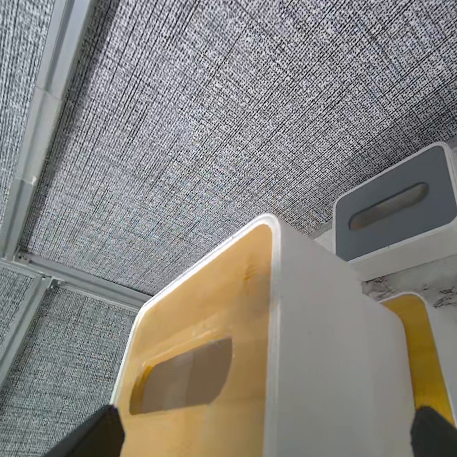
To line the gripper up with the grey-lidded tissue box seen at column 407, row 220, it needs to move 6.8 inches to the right.
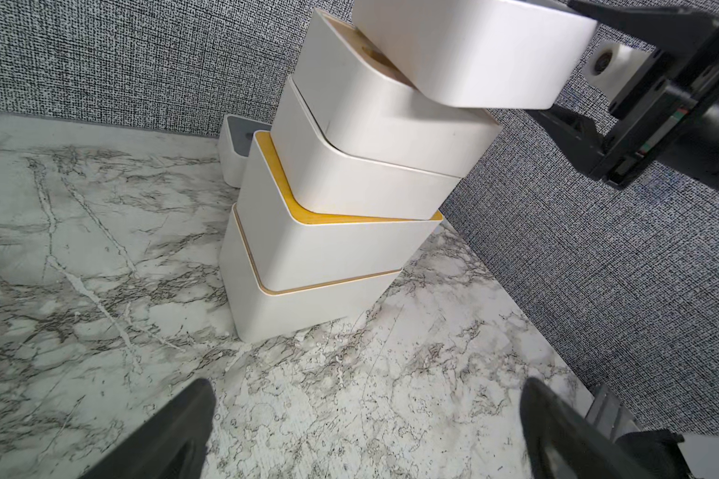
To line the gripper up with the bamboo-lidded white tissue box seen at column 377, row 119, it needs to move 0.5 inches to the right.
